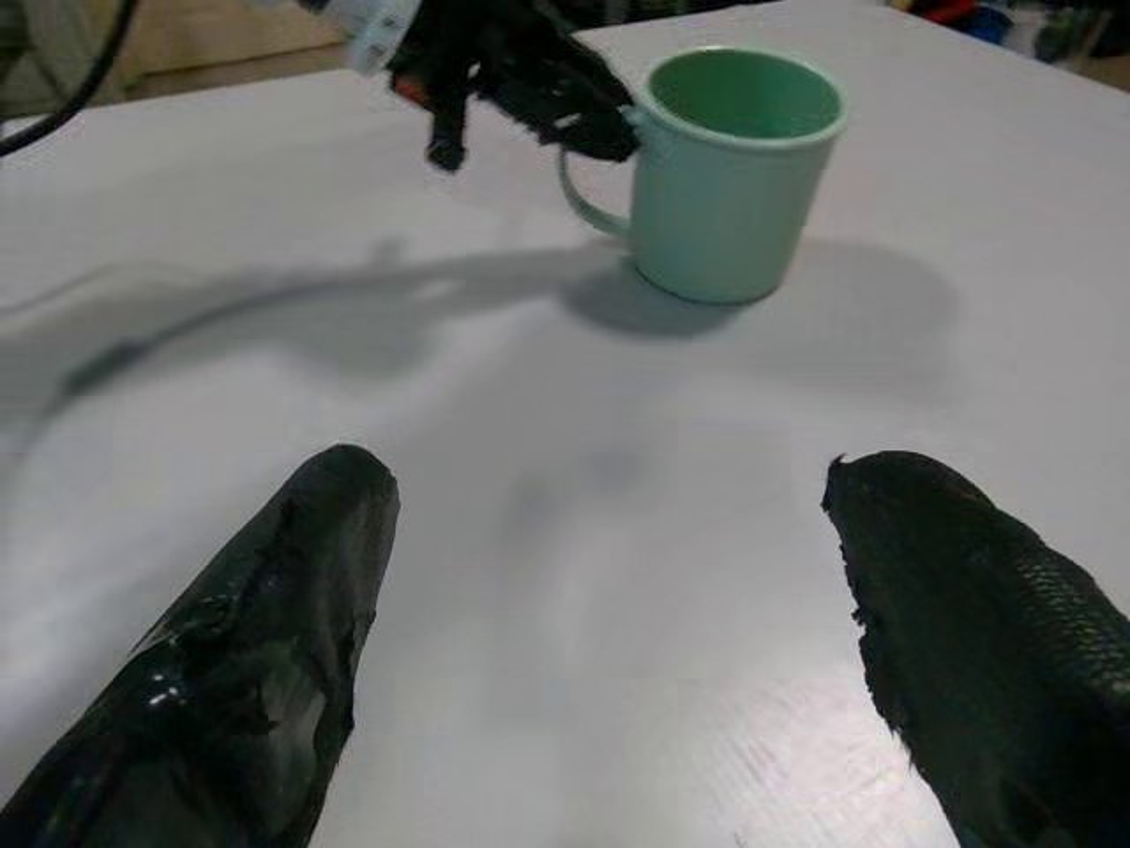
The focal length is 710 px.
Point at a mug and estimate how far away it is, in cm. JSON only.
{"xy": [728, 175], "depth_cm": 27.9}
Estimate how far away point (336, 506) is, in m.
0.081
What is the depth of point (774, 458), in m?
0.267
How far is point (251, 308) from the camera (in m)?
0.325
